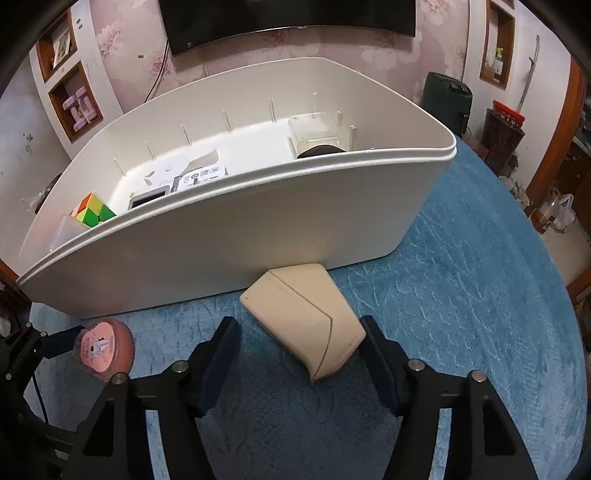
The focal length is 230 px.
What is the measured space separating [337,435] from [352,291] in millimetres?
82

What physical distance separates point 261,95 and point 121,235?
245 millimetres

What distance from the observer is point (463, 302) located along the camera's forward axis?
4.63 inches

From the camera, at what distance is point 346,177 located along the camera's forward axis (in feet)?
0.237

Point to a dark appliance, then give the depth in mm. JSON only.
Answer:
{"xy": [447, 99], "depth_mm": 656}

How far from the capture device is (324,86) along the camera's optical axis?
20.5 centimetres

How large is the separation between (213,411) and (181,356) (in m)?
0.039

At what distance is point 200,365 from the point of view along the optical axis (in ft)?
0.246

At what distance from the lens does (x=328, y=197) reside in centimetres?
8.1

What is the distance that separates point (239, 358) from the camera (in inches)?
4.55

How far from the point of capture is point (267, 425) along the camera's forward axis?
9.5 centimetres

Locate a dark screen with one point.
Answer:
[288,14]

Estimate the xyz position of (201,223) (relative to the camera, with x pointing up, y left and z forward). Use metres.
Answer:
(0.013, 0.035, 0.077)

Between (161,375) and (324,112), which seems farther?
(324,112)

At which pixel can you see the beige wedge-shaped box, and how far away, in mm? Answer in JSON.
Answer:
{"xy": [306, 317], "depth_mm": 101}

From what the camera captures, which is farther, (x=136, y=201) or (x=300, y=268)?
(x=136, y=201)

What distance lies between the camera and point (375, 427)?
89mm

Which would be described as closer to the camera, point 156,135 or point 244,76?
point 244,76

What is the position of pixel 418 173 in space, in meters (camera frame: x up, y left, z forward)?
(0.034, -0.047, 0.076)

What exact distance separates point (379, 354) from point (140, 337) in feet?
0.489
